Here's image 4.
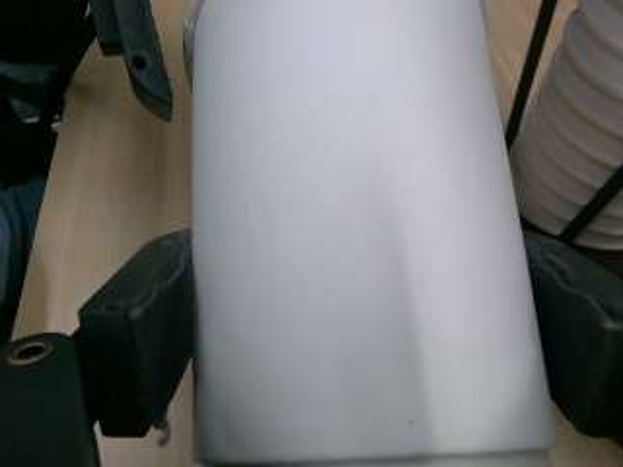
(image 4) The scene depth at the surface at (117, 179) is 28.0 centimetres.
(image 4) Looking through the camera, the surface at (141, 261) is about 8.0 centimetres away.
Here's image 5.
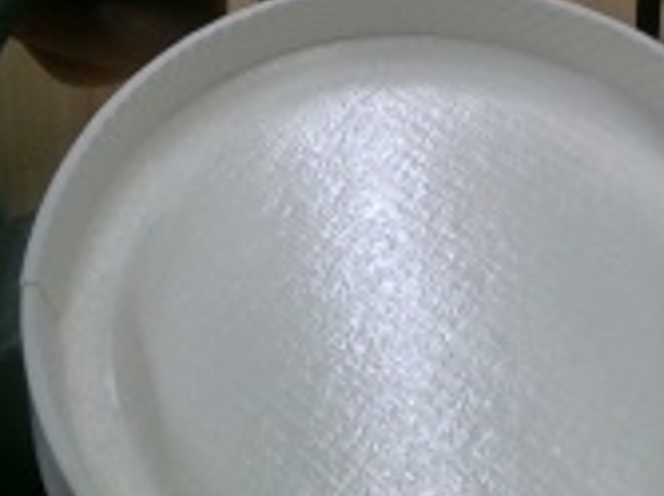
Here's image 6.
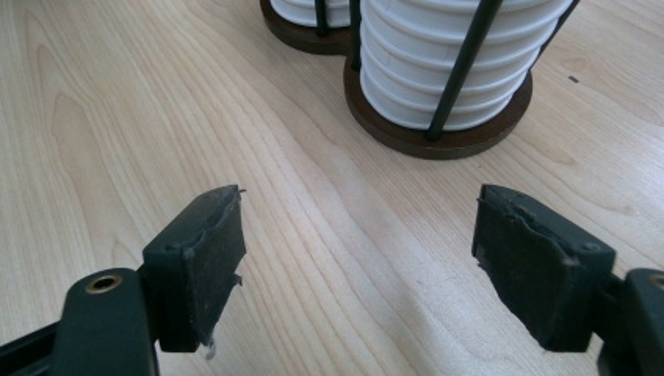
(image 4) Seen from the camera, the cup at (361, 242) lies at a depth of 7.1 centimetres.
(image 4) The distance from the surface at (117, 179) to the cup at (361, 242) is 25.2 centimetres.
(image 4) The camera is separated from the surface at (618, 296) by 6.7 centimetres.
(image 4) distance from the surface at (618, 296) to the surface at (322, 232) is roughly 4.9 centimetres
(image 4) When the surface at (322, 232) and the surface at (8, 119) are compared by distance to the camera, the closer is the surface at (322, 232).
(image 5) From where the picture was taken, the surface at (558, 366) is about 8.1 centimetres away.
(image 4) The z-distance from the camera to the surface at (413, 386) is 6.5 centimetres.
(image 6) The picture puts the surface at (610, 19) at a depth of 22.5 centimetres.
